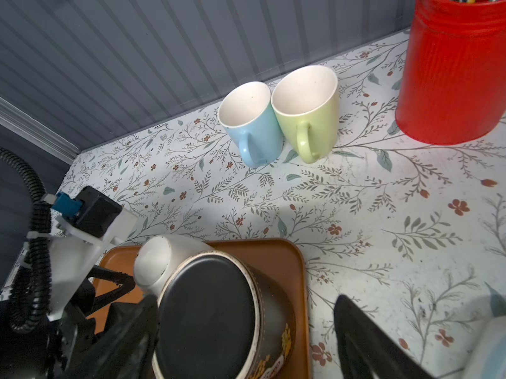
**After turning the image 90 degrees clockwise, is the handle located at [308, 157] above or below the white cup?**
below

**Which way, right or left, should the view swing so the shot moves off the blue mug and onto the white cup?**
left

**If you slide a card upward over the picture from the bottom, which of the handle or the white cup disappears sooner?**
the white cup

